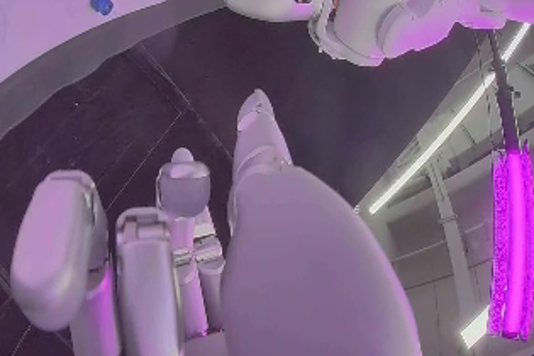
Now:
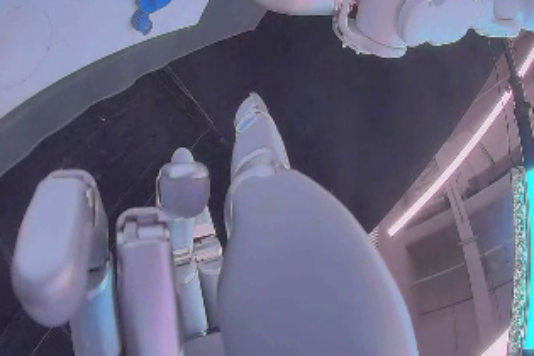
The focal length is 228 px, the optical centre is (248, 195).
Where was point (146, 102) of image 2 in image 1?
[120, 84]
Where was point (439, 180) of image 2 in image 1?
[421, 159]
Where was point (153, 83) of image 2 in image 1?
[127, 65]
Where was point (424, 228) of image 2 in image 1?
[405, 205]
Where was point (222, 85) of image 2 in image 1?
[199, 64]
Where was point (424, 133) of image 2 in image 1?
[405, 112]
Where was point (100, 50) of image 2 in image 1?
[60, 34]
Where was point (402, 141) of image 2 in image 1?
[382, 120]
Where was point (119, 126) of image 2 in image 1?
[93, 110]
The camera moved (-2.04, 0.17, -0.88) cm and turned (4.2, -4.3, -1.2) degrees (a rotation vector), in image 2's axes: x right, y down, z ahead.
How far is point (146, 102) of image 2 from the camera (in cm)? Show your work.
In image 1: (120, 84)
Lens distortion: too large to triangulate
Depth by eye ~ 81.1 cm
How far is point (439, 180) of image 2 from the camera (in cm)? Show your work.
In image 1: (421, 159)
Lens distortion: too large to triangulate
Depth by eye ~ 184.7 cm
